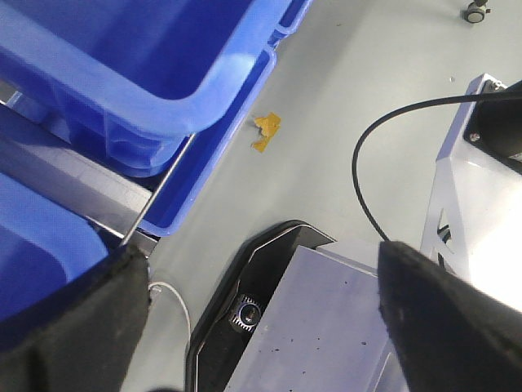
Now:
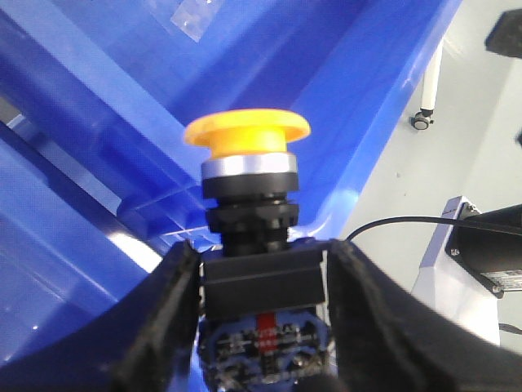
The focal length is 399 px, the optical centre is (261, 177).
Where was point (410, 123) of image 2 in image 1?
[463, 17]
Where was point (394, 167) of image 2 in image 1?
[446, 70]
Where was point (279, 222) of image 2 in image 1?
moved
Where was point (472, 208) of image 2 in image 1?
[496, 85]
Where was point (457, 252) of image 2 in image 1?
[477, 137]
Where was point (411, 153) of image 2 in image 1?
[465, 51]
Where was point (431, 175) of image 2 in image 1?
[491, 73]
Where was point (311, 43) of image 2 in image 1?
out of view
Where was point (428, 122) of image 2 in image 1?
[484, 12]
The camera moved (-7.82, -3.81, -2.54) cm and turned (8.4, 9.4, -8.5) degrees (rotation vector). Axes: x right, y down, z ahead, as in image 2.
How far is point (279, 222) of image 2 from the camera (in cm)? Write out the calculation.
In image 1: it moved, so can't triangulate
Depth by eye ≈ 10.9 cm
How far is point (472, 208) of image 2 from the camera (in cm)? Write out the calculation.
In image 1: (496, 85)
Lens distortion: small
With the camera's turn undone = (496, 85) rotated by (-8.4, -9.4, 8.5) degrees = (418, 177)
Disparity in x = 418 - 472 = -54 px
Pixels from centre = 418 - 261 = 157 px
Depth = (focal length × move right - pixels from centre × move ahead) / disparity = (399 × (-7.82) - 157 × (-2.54)) / (-54) = (-3120.18 - (-398.78)) / (-54) = -2721.4 / (-54) = 50.4 cm
